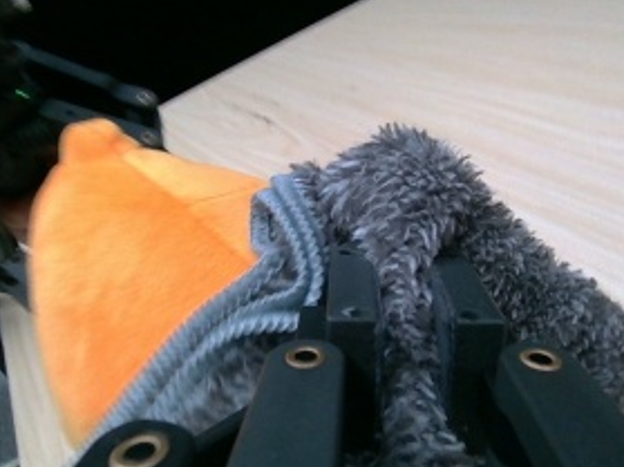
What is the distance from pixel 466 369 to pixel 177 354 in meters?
0.052

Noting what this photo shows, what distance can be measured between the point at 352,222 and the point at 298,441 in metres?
0.049

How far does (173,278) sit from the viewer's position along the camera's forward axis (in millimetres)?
121

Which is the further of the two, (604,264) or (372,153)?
(604,264)

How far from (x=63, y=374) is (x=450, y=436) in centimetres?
8.3

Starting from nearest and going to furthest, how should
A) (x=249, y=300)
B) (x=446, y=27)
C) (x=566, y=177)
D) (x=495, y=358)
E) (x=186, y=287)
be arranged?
(x=495, y=358), (x=249, y=300), (x=186, y=287), (x=566, y=177), (x=446, y=27)

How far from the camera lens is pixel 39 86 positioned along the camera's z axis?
0.219 meters

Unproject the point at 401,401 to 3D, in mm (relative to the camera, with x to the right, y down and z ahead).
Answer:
(15, 28, 79)

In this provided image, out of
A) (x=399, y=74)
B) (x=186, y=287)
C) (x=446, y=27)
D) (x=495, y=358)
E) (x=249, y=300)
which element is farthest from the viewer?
(x=446, y=27)

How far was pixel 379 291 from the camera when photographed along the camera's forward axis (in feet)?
0.277

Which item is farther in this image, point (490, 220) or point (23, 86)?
point (23, 86)

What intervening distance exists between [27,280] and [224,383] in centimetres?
11.9

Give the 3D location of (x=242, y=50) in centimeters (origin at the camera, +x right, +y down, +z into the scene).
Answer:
(-12.7, -34.0, 91.8)

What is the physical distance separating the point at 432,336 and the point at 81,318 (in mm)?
79

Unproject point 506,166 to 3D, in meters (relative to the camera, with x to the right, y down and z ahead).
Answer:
(0.123, -0.042, 0.299)

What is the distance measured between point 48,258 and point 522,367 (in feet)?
0.371

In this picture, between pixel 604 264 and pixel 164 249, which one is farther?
pixel 604 264

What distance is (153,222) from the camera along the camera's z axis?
13.5 cm

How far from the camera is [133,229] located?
0.132 meters

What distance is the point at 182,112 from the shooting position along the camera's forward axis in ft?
1.849

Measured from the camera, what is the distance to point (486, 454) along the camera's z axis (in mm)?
73

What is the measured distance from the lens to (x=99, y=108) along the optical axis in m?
0.222

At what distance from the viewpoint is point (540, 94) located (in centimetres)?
35.1
